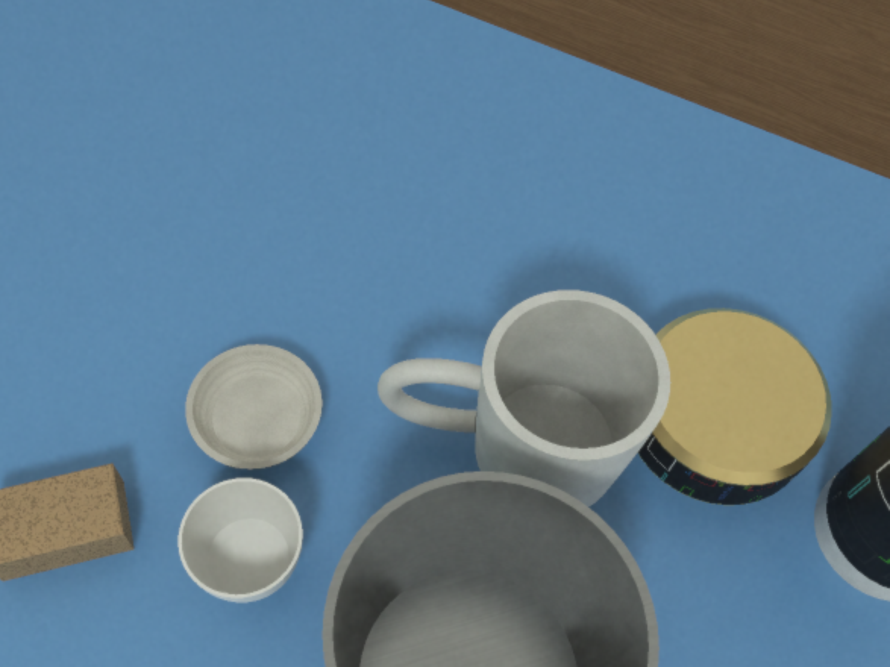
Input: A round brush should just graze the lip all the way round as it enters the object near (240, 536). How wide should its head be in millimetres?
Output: 47 mm.
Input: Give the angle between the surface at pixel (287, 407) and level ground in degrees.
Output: 0 deg.
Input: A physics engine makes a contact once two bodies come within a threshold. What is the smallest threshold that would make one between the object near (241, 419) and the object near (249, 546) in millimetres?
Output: 16 mm.
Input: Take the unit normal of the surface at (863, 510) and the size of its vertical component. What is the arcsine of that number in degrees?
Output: 0 deg.
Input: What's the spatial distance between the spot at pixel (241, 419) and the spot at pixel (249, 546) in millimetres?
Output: 62 mm.
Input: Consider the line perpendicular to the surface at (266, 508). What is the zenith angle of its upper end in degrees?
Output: 75 deg.
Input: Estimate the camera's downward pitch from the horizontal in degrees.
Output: 62 deg.
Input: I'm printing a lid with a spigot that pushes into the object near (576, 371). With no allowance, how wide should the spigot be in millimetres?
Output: 64 mm.
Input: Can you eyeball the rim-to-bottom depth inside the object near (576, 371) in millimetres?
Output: 73 mm.
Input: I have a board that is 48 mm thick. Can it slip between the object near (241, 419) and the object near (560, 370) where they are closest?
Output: No.
